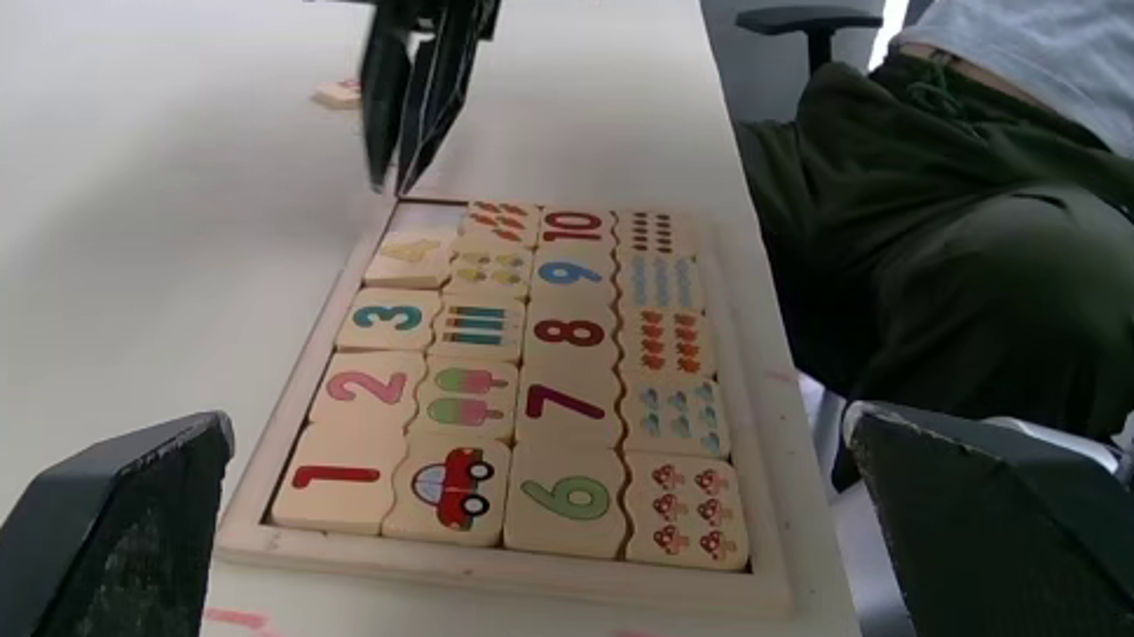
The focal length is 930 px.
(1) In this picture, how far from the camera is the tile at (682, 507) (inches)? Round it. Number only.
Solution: 9
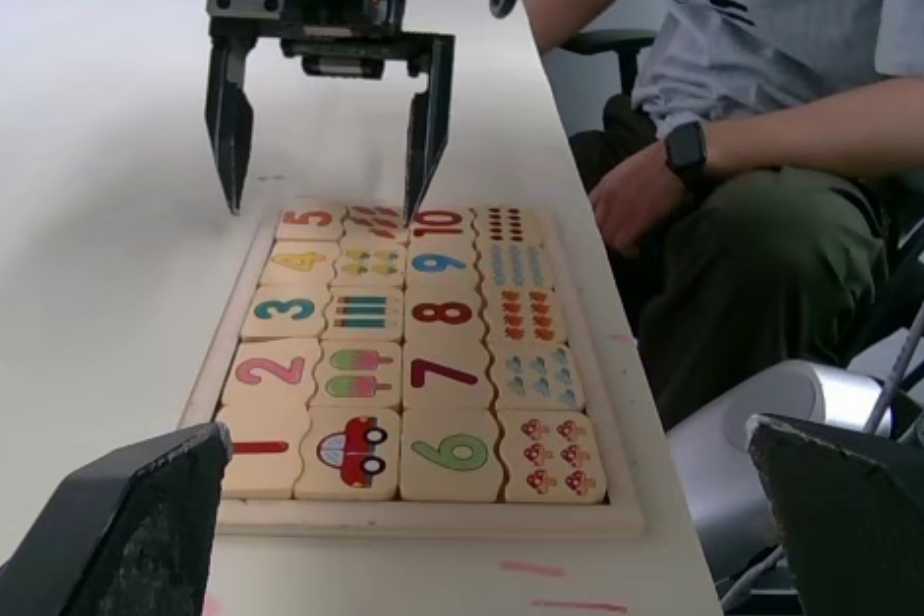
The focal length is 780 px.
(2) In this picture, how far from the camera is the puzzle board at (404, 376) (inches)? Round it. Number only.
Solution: 10
